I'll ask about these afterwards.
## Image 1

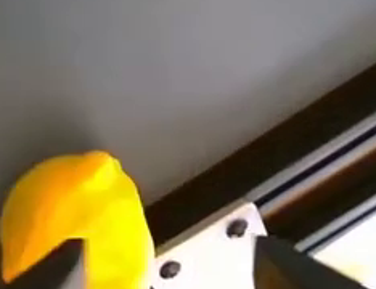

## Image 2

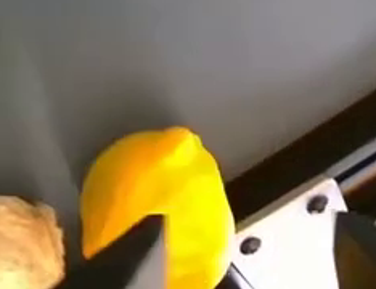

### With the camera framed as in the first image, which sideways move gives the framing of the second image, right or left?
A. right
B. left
B

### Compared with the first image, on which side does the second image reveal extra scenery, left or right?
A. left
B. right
A

